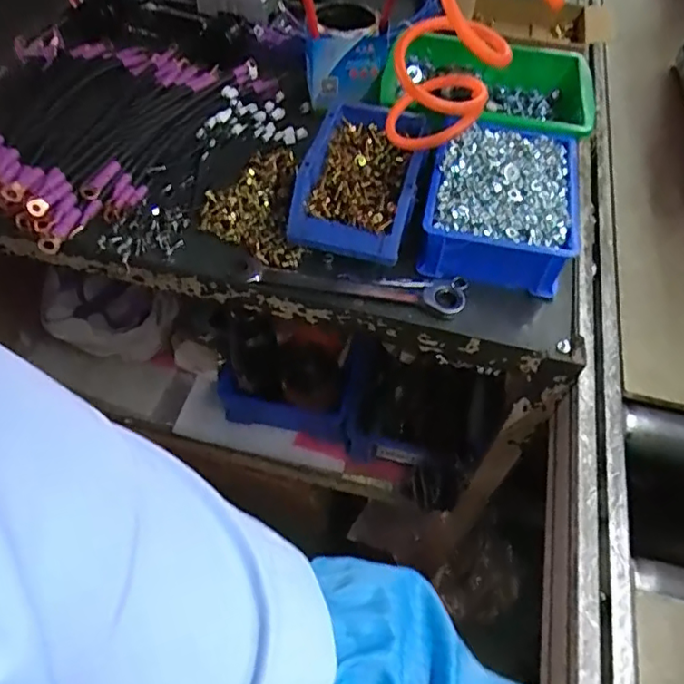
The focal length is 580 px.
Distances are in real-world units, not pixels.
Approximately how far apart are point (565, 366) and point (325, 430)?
44.7cm

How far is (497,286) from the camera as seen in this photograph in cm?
58.9

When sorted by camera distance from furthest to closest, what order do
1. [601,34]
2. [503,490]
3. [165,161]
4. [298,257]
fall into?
[503,490], [601,34], [165,161], [298,257]

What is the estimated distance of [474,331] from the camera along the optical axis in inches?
22.10

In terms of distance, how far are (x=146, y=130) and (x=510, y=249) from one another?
1.455 ft

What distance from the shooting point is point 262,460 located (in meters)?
0.927

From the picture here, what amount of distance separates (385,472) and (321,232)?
466 millimetres

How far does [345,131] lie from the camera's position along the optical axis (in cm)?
62.2

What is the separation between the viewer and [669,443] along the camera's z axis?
532 mm

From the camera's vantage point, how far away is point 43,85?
0.705 meters

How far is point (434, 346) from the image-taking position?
56.0cm

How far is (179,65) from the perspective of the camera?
2.443ft

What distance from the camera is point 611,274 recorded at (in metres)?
0.632

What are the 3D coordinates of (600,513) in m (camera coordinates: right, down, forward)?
(0.211, 0.140, 0.474)

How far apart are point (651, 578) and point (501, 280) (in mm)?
290

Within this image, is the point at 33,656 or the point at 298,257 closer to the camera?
the point at 33,656

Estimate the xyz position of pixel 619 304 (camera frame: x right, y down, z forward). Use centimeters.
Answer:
(28.8, -3.9, 60.6)

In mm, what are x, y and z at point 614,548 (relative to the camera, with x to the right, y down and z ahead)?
(210, 159, 449)

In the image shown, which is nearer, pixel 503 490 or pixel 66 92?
pixel 66 92

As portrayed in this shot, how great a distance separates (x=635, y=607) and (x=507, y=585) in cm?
68.5

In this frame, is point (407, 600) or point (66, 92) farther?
point (66, 92)

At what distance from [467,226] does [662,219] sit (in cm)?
30.5

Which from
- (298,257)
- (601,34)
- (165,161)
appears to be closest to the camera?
(298,257)
